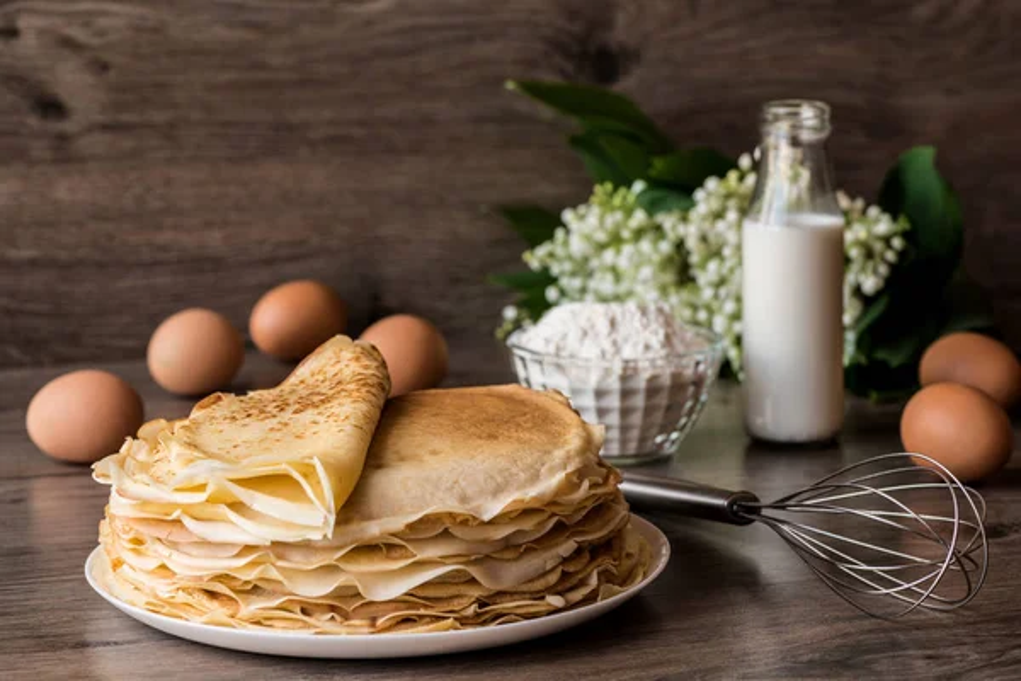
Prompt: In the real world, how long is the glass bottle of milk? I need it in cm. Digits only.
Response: 19.1

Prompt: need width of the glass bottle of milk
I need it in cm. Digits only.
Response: 5.5

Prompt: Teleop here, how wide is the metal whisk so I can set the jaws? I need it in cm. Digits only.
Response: 6.9

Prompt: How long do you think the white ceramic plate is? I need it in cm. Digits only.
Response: 22.3

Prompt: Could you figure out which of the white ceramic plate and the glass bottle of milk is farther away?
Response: glass bottle of milk

